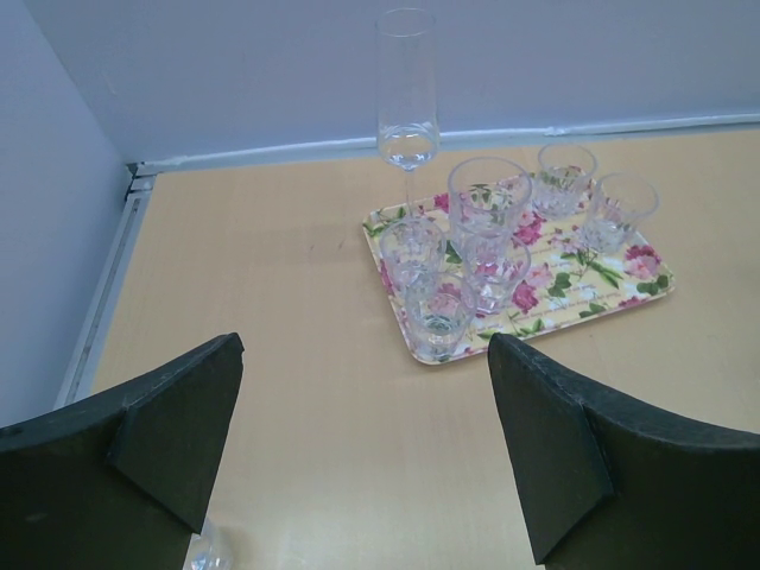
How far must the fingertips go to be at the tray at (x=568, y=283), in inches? 16.1 in.
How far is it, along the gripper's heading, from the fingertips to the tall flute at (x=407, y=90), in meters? 0.290 m.
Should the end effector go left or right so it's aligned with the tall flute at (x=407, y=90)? Right.
